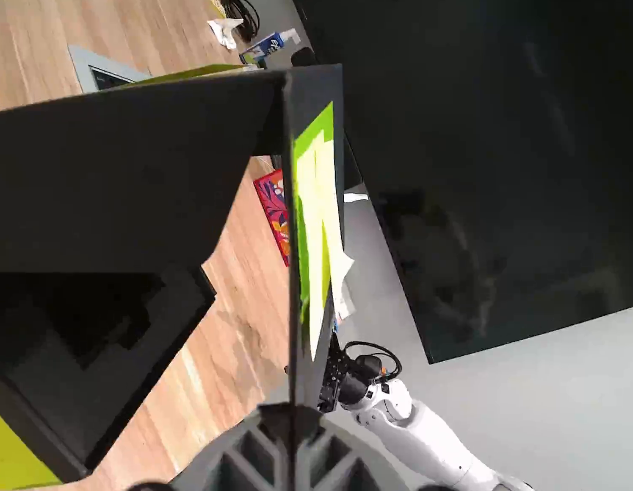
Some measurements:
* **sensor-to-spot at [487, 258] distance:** 1.2 metres
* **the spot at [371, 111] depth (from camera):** 1.3 metres
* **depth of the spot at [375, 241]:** 1.4 metres
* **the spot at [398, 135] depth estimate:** 1.3 metres
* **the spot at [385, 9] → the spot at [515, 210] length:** 0.7 metres
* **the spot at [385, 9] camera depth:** 1.3 metres
